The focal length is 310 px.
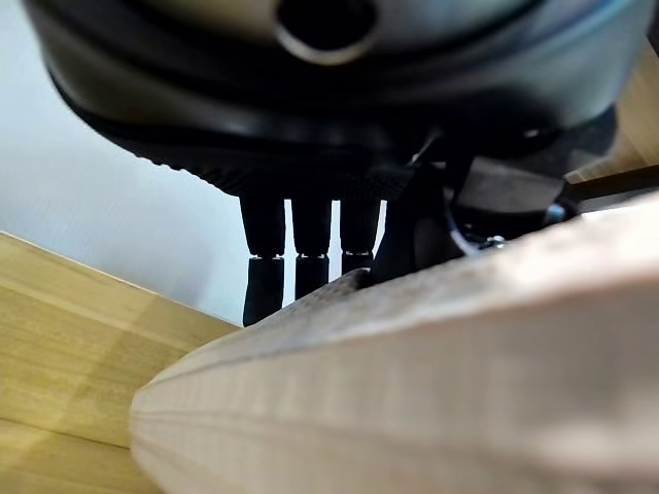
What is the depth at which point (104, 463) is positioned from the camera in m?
0.147

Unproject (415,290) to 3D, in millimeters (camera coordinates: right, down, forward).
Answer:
(15, 7, 65)

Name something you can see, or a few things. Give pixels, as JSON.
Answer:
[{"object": "ribbed band", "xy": [413, 391]}]

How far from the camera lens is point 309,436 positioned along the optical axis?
6.5cm

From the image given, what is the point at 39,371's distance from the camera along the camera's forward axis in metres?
0.143

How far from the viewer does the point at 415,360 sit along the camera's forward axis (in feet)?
0.186

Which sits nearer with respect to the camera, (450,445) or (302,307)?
(450,445)

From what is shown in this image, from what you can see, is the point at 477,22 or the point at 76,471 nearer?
the point at 477,22

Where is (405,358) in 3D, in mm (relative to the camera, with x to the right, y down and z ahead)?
(11, 18, 58)

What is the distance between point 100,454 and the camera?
14.7cm

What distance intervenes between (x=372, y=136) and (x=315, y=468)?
0.065m

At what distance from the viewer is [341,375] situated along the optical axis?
65mm

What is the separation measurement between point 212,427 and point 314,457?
37 mm

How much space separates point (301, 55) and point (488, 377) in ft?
0.184

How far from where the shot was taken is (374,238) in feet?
0.483

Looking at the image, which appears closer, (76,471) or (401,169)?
(401,169)

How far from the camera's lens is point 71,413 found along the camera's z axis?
0.146m
